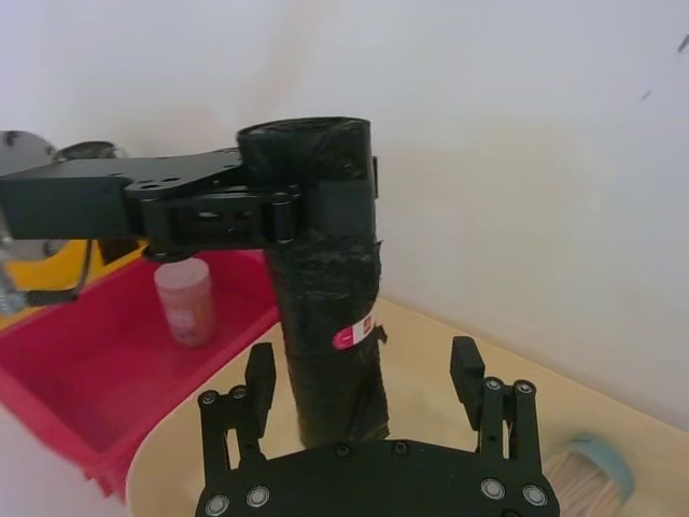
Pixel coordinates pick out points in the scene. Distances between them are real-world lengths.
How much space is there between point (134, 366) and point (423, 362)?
0.28m

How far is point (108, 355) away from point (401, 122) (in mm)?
352

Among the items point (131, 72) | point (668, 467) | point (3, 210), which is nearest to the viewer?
point (3, 210)

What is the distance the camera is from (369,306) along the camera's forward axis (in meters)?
0.18

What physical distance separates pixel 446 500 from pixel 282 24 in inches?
13.42

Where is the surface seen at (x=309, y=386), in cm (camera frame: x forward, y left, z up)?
(18.9, 1.7, -5.7)

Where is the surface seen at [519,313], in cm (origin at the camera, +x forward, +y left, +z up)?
(33.7, -13.8, -4.4)

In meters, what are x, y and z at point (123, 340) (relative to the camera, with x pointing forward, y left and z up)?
(0.428, 0.227, -0.084)

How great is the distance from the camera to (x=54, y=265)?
487 mm

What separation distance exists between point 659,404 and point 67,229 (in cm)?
38.4

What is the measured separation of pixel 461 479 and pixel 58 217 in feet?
0.54

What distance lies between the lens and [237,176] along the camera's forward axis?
15.5 centimetres

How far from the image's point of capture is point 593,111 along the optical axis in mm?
243

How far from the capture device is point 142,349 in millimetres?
421

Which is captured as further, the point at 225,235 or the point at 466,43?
the point at 466,43

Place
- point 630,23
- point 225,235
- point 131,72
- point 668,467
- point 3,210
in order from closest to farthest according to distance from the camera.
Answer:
1. point 225,235
2. point 3,210
3. point 630,23
4. point 668,467
5. point 131,72

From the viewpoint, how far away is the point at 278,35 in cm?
33.4

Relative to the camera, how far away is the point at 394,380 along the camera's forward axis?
1.300 ft

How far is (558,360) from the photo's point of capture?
336mm

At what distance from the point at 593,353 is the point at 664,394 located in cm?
5.2

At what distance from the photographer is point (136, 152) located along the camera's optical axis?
0.51m

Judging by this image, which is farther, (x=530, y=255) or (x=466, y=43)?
(x=530, y=255)
